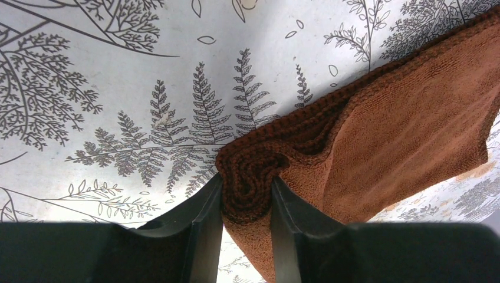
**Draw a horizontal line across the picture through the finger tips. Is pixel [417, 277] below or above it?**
Below

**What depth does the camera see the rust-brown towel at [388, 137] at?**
Approximately 16.6 centimeters

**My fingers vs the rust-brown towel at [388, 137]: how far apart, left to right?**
Right 9.2 centimeters

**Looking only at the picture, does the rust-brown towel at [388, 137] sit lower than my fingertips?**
No

